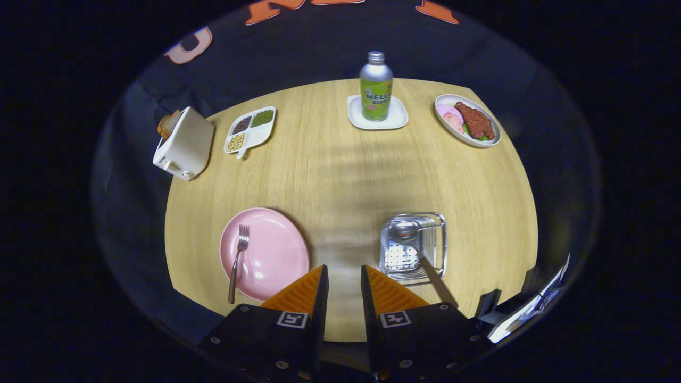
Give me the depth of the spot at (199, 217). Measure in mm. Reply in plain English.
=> 346 mm from the camera.
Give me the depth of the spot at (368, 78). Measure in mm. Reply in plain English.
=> 236 mm from the camera.
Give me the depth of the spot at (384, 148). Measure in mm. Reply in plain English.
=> 340 mm from the camera.
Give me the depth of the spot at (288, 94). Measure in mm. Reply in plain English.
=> 444 mm from the camera.
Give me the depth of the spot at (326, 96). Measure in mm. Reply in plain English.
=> 417 mm from the camera.
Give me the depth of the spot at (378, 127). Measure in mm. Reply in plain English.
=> 347 mm from the camera.
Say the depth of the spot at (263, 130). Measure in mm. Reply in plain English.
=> Roughly 379 mm from the viewpoint.
